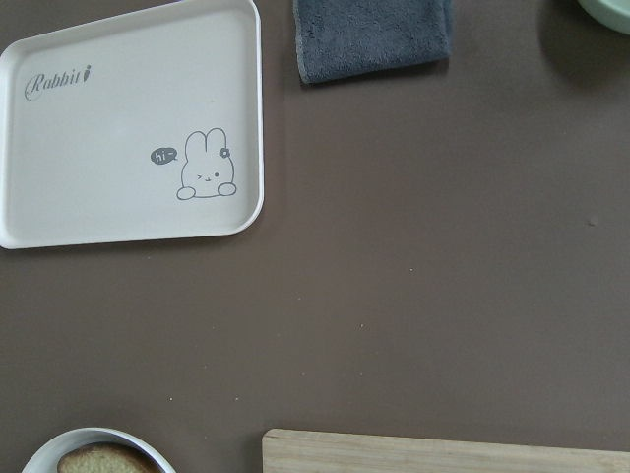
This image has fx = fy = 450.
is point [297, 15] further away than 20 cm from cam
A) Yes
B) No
A
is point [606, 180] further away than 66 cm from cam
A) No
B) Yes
A
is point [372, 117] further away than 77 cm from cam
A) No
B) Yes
A
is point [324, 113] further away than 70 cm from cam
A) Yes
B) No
B
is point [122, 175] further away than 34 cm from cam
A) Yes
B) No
A
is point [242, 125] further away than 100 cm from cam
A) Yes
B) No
B
